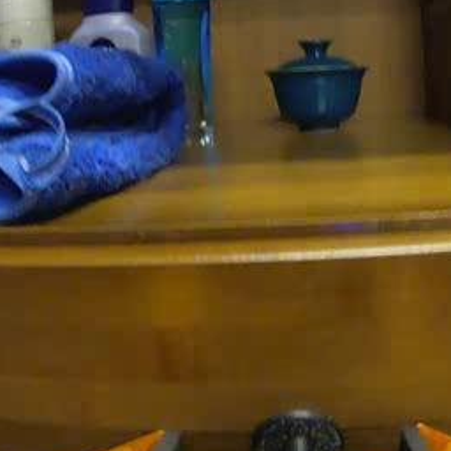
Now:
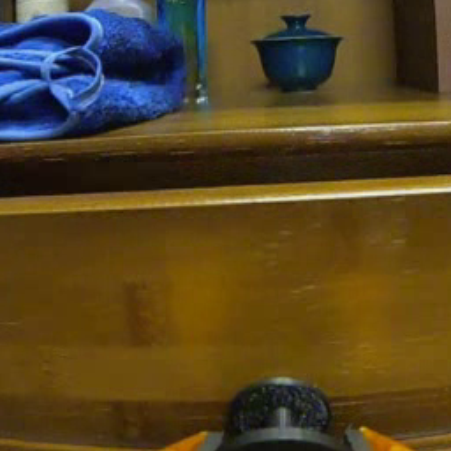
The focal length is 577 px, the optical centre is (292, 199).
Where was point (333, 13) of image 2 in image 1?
[358, 36]
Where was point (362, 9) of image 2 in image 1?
[389, 32]
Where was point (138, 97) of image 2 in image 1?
[121, 158]
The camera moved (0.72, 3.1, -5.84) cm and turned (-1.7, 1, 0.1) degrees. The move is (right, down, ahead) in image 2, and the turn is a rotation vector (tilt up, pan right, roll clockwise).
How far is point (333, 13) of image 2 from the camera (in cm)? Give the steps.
Match in image 1: (358, 36)
Lens distortion: too large to triangulate
Depth by eye: about 52.1 cm
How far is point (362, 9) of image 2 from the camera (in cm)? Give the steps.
Match in image 1: (389, 32)
Lens distortion: too large to triangulate
Depth by eye: about 52.1 cm
